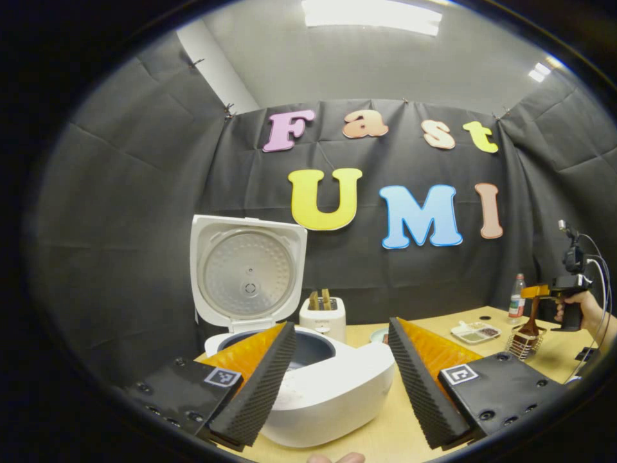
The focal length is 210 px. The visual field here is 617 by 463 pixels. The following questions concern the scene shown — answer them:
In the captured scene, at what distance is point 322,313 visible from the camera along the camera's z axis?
55.2cm

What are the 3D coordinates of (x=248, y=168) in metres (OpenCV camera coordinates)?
(-0.328, -0.375, 1.019)

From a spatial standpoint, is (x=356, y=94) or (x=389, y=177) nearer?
(x=389, y=177)

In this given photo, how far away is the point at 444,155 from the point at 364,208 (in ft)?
1.793

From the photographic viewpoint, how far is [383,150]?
889 millimetres

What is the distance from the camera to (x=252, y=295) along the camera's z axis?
40.4 cm

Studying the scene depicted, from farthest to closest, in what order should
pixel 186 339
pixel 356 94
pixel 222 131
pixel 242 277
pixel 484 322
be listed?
1. pixel 356 94
2. pixel 222 131
3. pixel 186 339
4. pixel 484 322
5. pixel 242 277

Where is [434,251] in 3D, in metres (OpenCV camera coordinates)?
(0.542, 0.096, 0.769)

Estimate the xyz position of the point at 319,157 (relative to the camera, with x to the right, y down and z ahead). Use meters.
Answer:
(0.043, -0.413, 0.958)

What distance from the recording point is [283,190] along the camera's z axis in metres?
0.956

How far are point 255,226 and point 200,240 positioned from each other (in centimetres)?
11.1

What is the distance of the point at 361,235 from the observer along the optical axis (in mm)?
848

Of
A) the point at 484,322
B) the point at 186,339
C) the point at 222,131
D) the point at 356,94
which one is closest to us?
the point at 484,322

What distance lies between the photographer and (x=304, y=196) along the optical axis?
36.20 inches

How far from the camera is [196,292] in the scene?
320mm

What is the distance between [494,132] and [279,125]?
4.474 feet

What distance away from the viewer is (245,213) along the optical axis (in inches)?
37.95

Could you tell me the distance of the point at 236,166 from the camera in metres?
1.035

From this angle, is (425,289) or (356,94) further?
(356,94)

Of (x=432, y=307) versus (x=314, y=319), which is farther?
(x=432, y=307)

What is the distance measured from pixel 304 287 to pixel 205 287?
577 mm

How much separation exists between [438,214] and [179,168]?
49.56 inches

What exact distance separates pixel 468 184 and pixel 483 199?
0.392 feet
